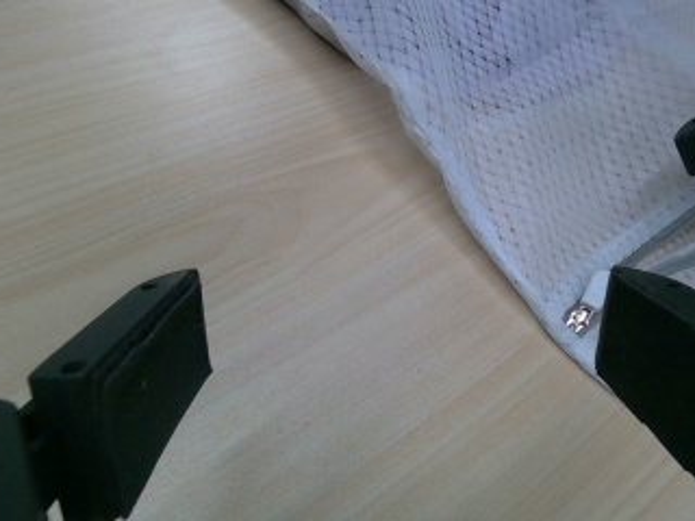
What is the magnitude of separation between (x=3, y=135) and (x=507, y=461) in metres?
0.237

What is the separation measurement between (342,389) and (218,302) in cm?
5.6

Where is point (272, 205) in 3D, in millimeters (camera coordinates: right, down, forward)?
(-32, -24, 202)

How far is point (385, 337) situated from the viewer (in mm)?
179

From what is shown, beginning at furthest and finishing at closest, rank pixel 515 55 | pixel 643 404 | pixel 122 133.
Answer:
1. pixel 515 55
2. pixel 122 133
3. pixel 643 404

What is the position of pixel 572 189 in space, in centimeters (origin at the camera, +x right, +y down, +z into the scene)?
(11.0, -3.5, 22.8)

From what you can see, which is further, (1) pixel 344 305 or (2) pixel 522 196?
(2) pixel 522 196

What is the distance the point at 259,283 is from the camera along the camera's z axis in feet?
0.600

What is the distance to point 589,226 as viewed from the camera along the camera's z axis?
221 mm

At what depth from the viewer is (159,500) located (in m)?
0.143

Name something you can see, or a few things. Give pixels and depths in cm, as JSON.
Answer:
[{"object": "small metal stud", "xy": [578, 318], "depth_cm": 19.4}]

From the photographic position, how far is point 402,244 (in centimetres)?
20.2

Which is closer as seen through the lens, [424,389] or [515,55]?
[424,389]

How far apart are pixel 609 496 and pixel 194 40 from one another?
0.899 feet

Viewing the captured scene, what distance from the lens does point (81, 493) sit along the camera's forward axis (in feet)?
0.208

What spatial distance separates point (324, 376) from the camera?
16.9 cm

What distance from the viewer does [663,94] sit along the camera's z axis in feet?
0.814

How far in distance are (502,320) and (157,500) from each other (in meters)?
0.139
